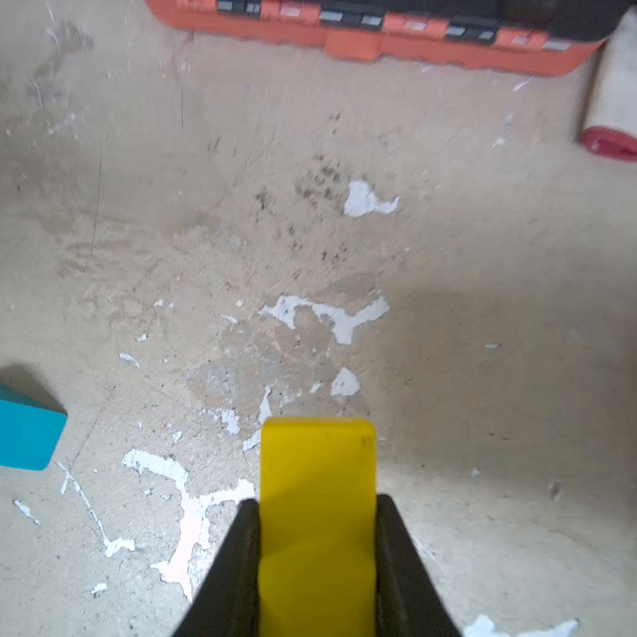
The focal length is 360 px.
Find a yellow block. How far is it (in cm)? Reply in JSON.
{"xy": [318, 454], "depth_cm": 8.1}
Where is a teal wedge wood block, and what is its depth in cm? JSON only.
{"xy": [10, 430], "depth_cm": 17.8}
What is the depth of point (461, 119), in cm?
21.2
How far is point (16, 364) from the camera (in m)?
0.202
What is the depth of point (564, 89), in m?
0.211
